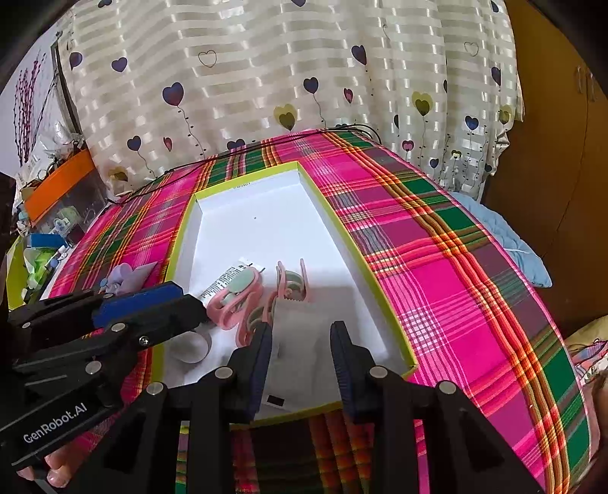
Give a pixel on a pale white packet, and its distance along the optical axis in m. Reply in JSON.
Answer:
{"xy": [300, 350], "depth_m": 0.137}

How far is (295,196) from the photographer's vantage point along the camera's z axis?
0.933ft

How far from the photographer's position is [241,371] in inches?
3.21

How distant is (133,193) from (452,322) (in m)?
0.740

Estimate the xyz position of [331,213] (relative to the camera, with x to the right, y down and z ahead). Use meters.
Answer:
(0.026, -0.047, 0.199)

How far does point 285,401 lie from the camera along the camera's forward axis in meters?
0.125

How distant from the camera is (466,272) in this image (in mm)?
164

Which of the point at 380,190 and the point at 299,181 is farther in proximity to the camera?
the point at 299,181

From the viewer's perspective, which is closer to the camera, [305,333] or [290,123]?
[305,333]

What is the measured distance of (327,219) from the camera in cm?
21.7

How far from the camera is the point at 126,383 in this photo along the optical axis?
0.144 meters

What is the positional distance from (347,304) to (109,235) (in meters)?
0.487

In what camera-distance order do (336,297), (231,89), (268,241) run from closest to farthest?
(336,297) → (268,241) → (231,89)

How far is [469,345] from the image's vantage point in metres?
0.124

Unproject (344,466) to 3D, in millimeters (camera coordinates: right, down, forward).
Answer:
(24, 111, 94)

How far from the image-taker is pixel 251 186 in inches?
11.72

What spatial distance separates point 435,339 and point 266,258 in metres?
0.159

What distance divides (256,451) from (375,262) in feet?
0.557
